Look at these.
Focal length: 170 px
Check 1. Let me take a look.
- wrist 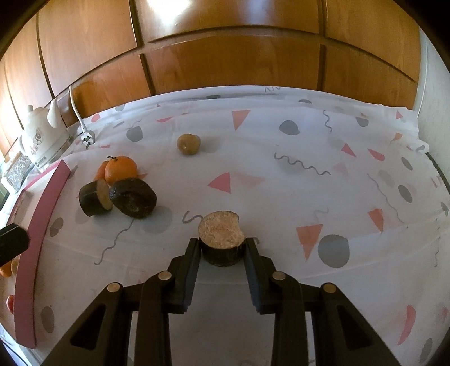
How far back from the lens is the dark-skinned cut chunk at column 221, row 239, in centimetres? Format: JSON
{"estimate_cm": 10.6}
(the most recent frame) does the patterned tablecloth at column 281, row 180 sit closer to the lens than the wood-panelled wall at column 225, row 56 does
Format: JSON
{"estimate": true}
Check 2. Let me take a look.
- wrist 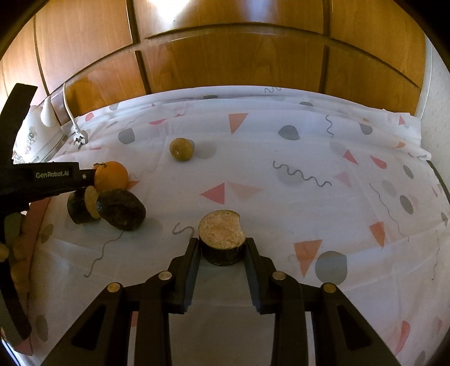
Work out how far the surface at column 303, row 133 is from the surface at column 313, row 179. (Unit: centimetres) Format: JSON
{"estimate_cm": 8.2}
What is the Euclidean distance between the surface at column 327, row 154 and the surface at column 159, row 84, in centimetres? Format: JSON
{"estimate_cm": 35.1}
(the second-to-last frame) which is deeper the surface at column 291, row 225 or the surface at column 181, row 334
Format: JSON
{"estimate": "surface at column 291, row 225"}
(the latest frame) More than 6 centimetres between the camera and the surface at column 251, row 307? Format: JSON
{"estimate": true}
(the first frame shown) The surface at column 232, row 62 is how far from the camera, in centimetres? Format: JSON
{"estimate_cm": 27.8}
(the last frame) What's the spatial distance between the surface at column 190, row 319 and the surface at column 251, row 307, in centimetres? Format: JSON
{"estimate_cm": 4.1}
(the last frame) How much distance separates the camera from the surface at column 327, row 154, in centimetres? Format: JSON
{"estimate_cm": 18.3}
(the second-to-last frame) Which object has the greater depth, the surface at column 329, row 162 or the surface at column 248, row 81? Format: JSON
{"estimate": "surface at column 248, row 81"}
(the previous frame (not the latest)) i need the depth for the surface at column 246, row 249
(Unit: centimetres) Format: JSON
{"estimate_cm": 10.5}
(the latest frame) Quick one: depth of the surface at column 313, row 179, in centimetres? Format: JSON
{"estimate_cm": 16.0}
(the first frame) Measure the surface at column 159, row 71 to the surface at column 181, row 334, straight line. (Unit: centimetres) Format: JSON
{"estimate_cm": 43.6}
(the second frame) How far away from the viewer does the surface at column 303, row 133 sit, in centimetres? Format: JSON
{"estimate_cm": 20.4}
